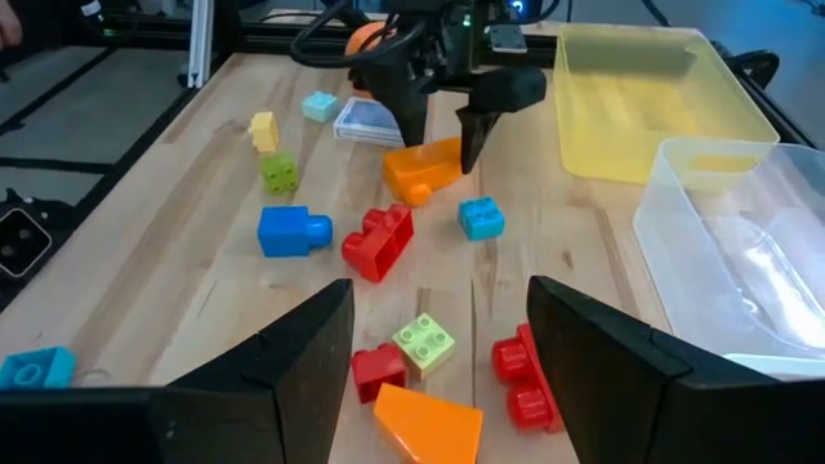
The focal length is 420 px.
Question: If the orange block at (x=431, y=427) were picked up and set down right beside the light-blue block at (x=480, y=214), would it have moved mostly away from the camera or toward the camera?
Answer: away from the camera

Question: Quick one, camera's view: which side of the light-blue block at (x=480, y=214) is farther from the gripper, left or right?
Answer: right

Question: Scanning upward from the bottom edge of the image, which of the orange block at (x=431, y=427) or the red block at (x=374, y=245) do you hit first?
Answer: the orange block

